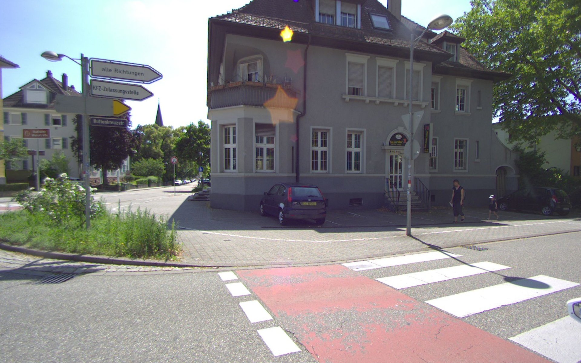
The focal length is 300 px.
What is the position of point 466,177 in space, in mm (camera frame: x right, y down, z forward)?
(11884, -401, 20356)

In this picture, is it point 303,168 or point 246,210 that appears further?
point 303,168

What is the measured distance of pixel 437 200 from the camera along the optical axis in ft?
64.6

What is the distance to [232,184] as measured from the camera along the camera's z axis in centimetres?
1386

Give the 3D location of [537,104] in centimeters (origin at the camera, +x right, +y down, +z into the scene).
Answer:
(1673, -518, 2036)

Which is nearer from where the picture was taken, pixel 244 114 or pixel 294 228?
pixel 294 228

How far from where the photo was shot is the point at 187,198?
60.8 ft

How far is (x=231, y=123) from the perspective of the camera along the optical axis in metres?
14.1

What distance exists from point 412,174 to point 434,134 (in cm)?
416

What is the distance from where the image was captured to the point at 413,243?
7476 millimetres

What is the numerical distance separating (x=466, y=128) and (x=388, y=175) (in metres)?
7.76

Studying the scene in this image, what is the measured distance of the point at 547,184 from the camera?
66.4 ft

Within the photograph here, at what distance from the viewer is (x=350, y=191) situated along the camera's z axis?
16.0 metres

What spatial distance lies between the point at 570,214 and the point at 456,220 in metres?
8.61

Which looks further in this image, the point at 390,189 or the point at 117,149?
the point at 117,149

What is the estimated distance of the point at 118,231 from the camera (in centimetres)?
628

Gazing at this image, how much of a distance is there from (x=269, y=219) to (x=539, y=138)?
29.2 meters

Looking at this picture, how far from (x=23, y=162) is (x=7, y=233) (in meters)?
44.3

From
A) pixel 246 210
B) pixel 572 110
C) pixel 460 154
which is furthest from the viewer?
pixel 572 110

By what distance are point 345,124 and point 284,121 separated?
11.7 ft

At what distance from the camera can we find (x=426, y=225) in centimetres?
1088

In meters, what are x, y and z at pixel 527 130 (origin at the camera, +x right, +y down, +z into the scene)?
(18.64, -4.08, 23.62)

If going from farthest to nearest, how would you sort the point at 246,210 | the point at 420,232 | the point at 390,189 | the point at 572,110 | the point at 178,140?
the point at 178,140
the point at 572,110
the point at 390,189
the point at 246,210
the point at 420,232
